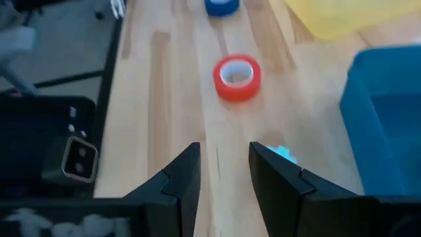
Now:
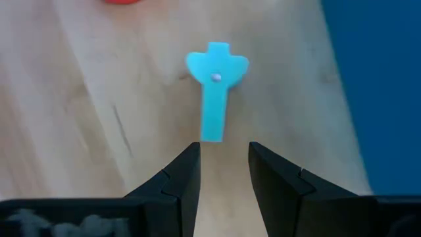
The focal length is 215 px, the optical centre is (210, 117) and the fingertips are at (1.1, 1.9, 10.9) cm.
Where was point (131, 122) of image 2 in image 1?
[224, 159]
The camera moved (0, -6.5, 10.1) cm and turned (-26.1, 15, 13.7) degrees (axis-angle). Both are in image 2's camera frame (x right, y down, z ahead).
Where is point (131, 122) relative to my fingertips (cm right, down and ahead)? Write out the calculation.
Match in image 1: (224, 159)
Lens distortion: small
With the camera's turn undone = (224, 159) rotated by (26.1, -15, -13.7) degrees = (164, 62)
Disparity in y = 62 − 122 = -60 px
Pixels from centre = 62 − 117 = -55 px
Depth = (focal length × move down − pixels from centre × move ahead) / disparity = (215 × (-6.5) − (-55) × 10.1) / (-60) = (-1397.5 − (-555.5)) / (-60) = -842 / (-60) = 14.0 cm
Right of the camera = (x − centre x) × depth / focal length = (131 − 210) × 14.0 / 215 = -5.1 cm
Down from the camera = (y − centre y) × depth / focal length = (122 − 117) × 14.0 / 215 = 0.3 cm
From the fingertips = (right, down, depth) − fingertips = (-5.1, 0.3, 14.0) − (1.1, 1.9, 10.9) = (-6.2, -1.6, 3.1) cm
Between the fingers? no
